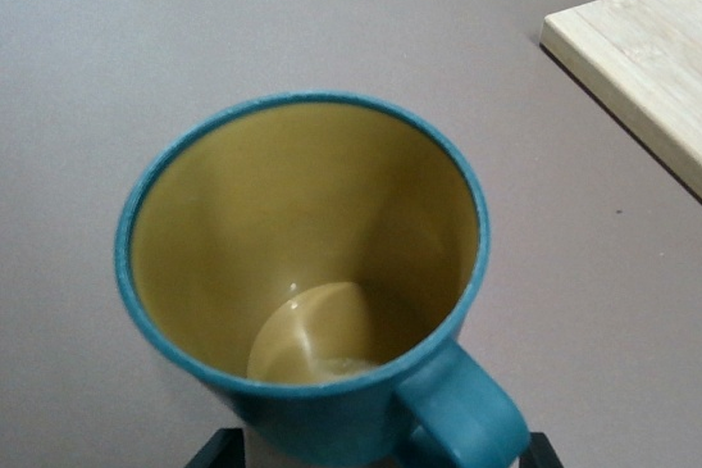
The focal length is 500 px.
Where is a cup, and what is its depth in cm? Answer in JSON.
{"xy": [302, 282], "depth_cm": 19.9}
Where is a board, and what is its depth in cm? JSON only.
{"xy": [692, 76], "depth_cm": 26.9}
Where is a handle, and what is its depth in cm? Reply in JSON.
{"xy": [461, 428], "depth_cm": 10.0}
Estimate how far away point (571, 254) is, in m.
0.226
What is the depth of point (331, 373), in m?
0.193
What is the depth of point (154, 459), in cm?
17.5
